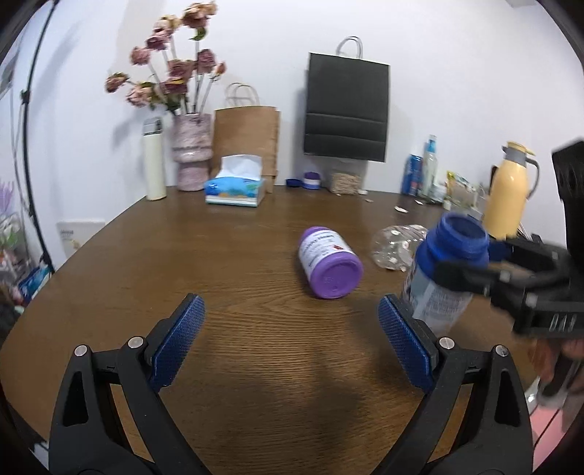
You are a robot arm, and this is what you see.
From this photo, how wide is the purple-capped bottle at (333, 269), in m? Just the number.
0.059
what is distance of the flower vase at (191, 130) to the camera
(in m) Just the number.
0.559
